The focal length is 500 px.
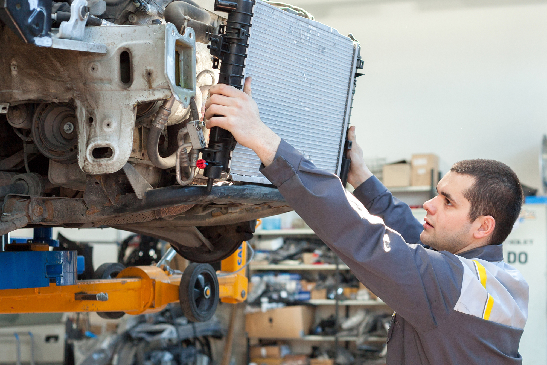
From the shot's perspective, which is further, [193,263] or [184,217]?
[193,263]

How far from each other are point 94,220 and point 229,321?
15.5ft

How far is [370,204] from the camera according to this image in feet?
6.91

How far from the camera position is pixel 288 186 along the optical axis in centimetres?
134

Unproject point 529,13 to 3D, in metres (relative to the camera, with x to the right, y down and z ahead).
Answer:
(3.19, -2.11, 6.29)

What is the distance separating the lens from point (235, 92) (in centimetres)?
142

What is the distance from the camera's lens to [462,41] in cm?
653

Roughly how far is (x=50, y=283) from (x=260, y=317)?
13.9 ft

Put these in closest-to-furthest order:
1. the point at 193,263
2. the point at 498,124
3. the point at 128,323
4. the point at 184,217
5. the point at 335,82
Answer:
the point at 335,82 < the point at 184,217 < the point at 193,263 < the point at 128,323 < the point at 498,124

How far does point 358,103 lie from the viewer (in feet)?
23.3

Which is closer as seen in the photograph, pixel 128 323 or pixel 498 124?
pixel 128 323

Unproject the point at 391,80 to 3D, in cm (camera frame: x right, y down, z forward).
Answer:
(161, -140, 691)

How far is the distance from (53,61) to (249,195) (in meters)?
0.77

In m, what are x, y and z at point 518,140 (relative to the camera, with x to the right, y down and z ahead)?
(3.05, -0.52, 6.27)

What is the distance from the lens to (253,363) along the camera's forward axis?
642 cm

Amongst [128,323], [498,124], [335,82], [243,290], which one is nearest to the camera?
[335,82]

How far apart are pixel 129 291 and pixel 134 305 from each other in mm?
85

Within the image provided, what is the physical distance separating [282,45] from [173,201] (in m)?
0.63

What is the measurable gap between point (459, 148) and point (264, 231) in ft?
8.99

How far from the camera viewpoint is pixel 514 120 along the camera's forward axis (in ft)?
20.7

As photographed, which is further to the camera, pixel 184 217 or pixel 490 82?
pixel 490 82

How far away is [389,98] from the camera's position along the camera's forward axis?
22.7 feet

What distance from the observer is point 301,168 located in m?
1.34
